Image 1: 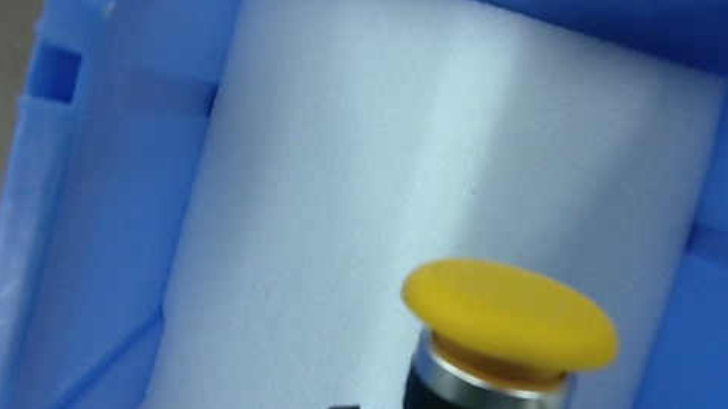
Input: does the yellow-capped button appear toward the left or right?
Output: Right
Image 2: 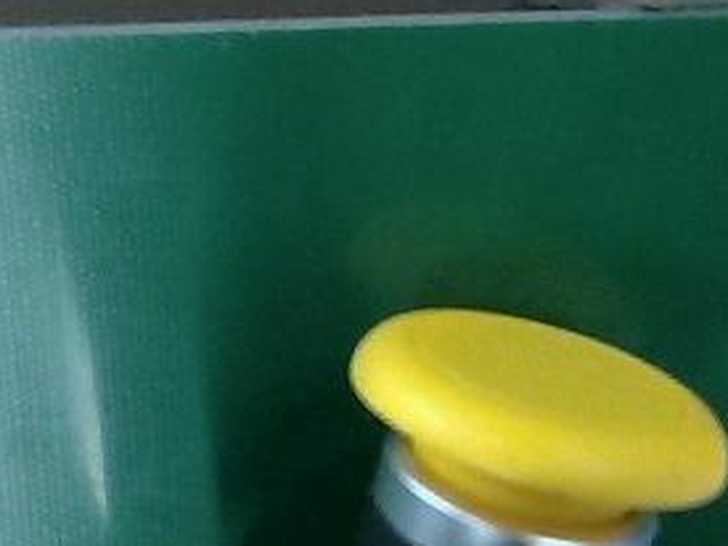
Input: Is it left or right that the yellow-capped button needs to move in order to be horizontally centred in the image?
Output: Left
